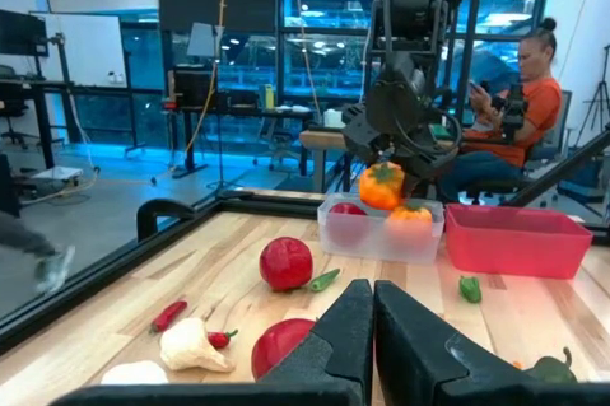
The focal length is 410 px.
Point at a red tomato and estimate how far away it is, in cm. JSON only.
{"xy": [283, 337], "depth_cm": 31.1}
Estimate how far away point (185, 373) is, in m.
0.357
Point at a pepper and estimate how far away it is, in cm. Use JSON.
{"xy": [322, 281], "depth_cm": 52.0}
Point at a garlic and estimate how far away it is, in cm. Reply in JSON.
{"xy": [186, 350], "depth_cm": 35.1}
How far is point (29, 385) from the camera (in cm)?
33.4
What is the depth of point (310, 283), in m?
0.528
